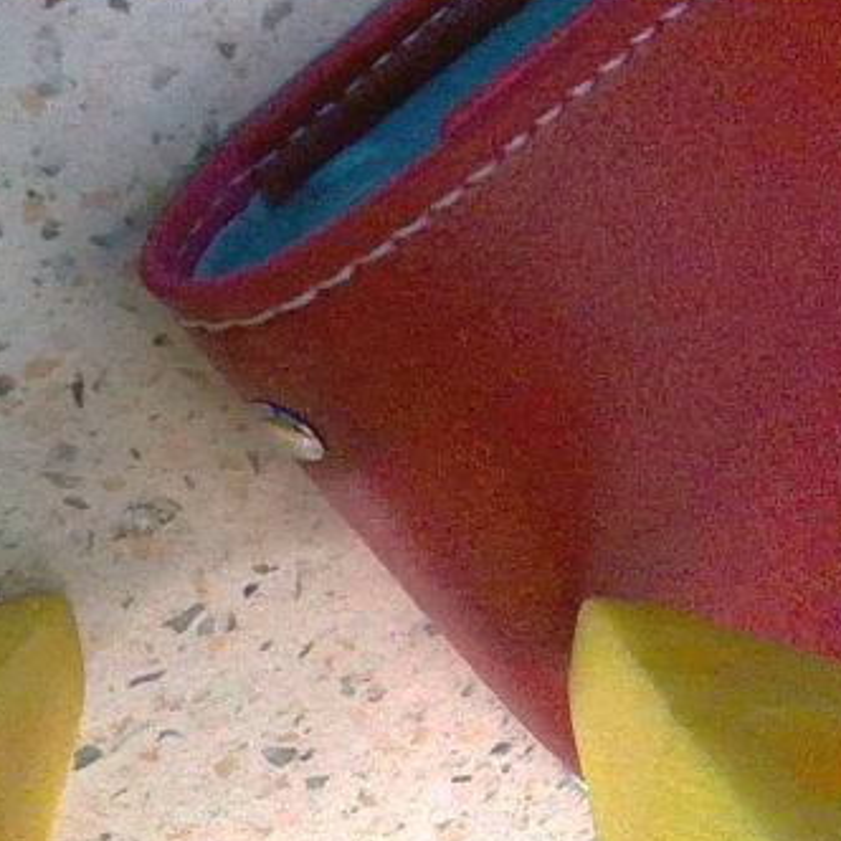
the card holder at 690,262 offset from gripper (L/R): Right by 2.9 cm.
